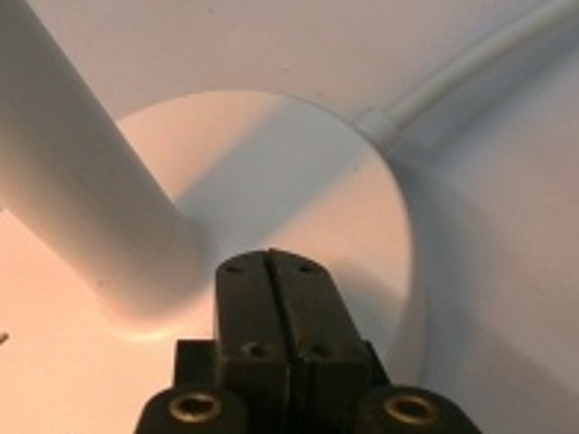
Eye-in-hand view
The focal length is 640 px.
> Depth of the spot at pixel (25, 249) from the viewer?
Options: 14.6 centimeters | 10.4 centimeters
14.6 centimeters
> In terms of distance to the camera, which is greater: the spot at pixel (1, 87) or the spot at pixel (420, 131)?
Options: the spot at pixel (420, 131) | the spot at pixel (1, 87)
the spot at pixel (420, 131)
> Report the point-to-point distance between the spot at pixel (420, 131) and the spot at pixel (1, 87).
Options: 7.2 centimeters | 11.9 centimeters
11.9 centimeters
> Can you tell me which is farther away, the spot at pixel (314, 78) or the spot at pixel (317, 193)?
Options: the spot at pixel (317, 193) | the spot at pixel (314, 78)
the spot at pixel (314, 78)
